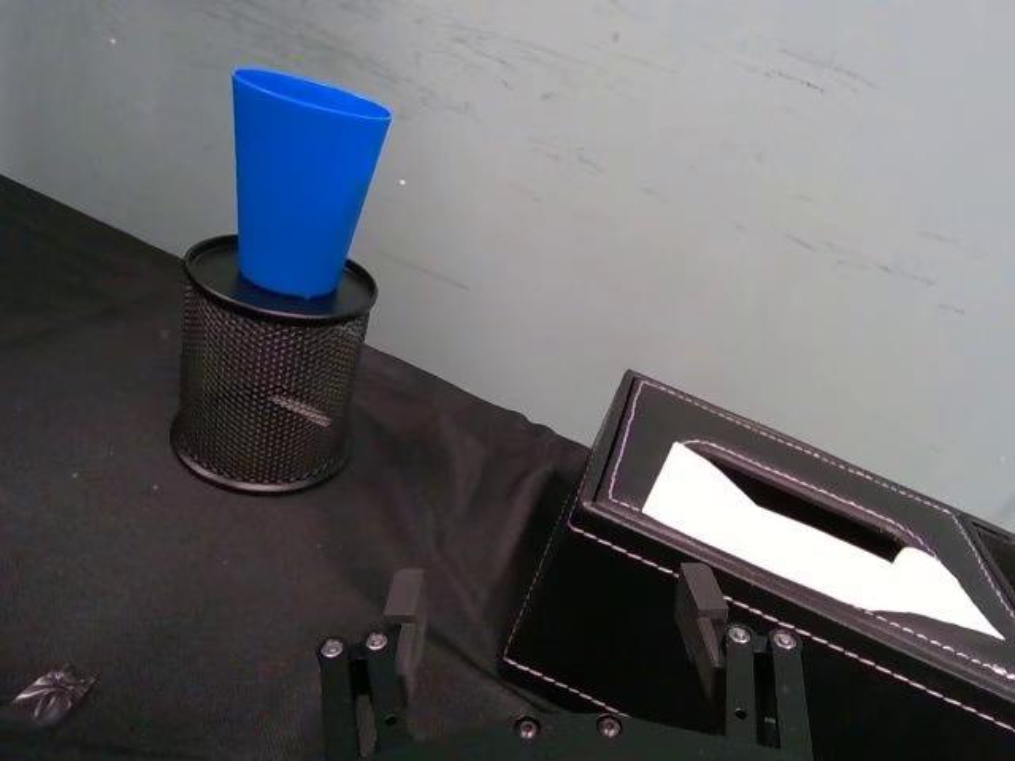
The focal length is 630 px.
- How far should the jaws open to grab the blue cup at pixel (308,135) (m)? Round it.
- 0.05 metres
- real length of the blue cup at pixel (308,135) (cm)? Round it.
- 9 centimetres
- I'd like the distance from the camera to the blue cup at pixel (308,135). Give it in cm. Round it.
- 23 centimetres
